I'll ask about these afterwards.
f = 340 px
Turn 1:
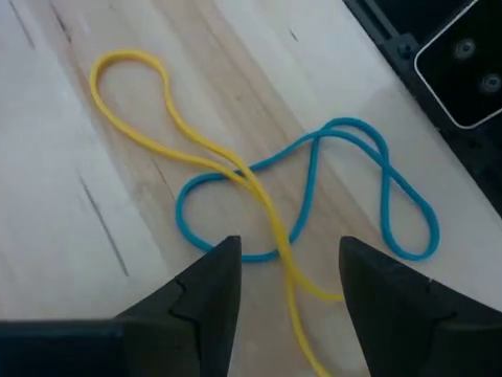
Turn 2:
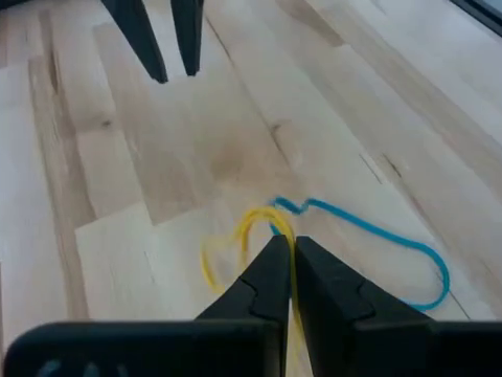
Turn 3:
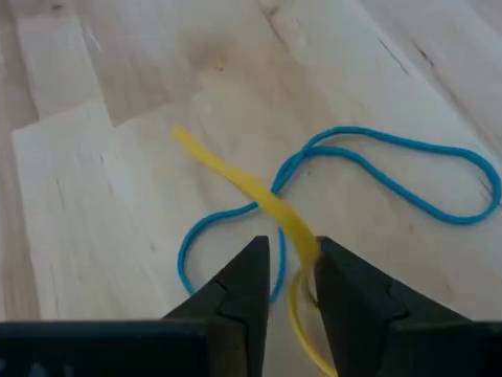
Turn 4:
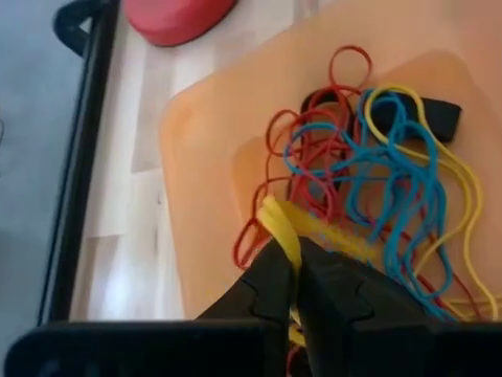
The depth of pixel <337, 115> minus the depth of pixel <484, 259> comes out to 4 centimeters.
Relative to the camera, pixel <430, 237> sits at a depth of 18 centimeters.
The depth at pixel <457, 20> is 21 centimeters.
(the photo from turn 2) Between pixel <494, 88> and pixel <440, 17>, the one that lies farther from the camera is pixel <440, 17>.
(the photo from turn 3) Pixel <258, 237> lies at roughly 10 centimeters from the camera.
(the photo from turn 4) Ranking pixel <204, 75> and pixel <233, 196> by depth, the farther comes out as pixel <204, 75>.
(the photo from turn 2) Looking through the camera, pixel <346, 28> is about 26 centimeters away.
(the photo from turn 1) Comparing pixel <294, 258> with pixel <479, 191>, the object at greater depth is pixel <479, 191>.
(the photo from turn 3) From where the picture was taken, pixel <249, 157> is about 14 centimeters away.
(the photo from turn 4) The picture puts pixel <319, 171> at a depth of 20 centimeters.
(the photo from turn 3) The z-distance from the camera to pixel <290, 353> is 11 centimeters.
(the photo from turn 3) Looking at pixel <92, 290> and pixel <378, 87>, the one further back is pixel <378, 87>.
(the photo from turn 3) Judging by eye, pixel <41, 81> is 17 centimeters from the camera.
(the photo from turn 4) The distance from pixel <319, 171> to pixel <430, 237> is 7 centimeters.
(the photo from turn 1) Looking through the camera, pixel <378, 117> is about 16 centimeters away.
